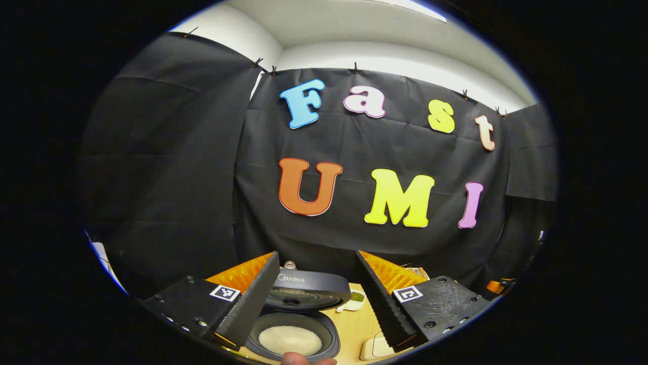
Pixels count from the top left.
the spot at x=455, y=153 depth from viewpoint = 64.7 centimeters
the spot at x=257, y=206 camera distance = 78.8 centimeters
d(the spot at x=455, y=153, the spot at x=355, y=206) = 65.8 centimeters
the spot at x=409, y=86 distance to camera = 68.7 centimeters
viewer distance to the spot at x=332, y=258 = 73.3 centimeters
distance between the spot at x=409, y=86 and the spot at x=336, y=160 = 69.8 centimeters
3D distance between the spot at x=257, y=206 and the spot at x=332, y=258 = 48.7 centimeters
